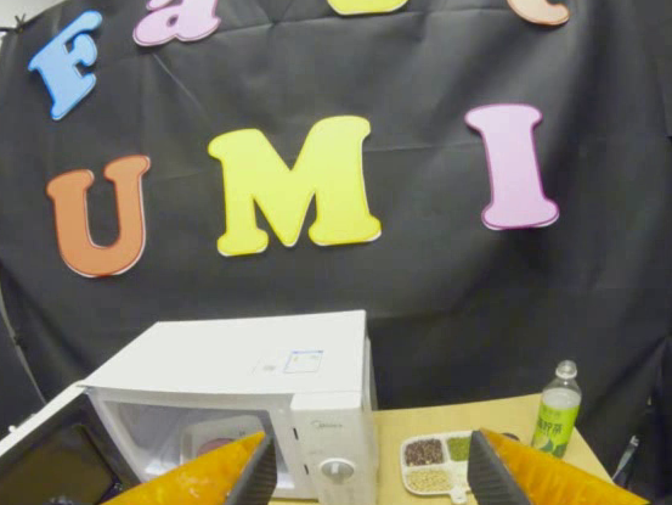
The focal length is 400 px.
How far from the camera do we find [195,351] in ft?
1.879

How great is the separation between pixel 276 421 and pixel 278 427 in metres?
0.012

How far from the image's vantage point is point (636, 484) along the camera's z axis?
834mm

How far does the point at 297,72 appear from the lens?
791 mm

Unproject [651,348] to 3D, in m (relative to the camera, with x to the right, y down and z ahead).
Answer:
(0.868, 0.276, 0.782)

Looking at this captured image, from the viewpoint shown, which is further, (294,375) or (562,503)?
(294,375)

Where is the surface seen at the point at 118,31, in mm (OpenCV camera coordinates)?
(-564, -660, 729)

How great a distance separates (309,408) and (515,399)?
0.540m

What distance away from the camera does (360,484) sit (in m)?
0.417

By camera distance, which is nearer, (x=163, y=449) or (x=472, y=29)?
(x=163, y=449)

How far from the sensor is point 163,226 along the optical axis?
32.71 inches

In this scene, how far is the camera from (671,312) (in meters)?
0.758

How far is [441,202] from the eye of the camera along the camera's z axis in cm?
79.6

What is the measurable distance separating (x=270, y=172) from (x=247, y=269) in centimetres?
24.5

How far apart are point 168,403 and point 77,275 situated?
24.71 inches

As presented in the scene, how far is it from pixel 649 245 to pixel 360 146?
758 mm

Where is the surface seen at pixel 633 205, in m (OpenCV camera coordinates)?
(0.709, -0.151, 0.735)

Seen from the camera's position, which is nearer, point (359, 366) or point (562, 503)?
point (562, 503)

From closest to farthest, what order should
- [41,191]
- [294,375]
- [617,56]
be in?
[294,375], [617,56], [41,191]

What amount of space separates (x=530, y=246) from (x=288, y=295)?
549 mm

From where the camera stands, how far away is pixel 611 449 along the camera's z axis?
2.818ft

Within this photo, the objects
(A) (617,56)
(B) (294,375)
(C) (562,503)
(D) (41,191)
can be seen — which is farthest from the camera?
(D) (41,191)

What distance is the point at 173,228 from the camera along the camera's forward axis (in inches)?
32.74
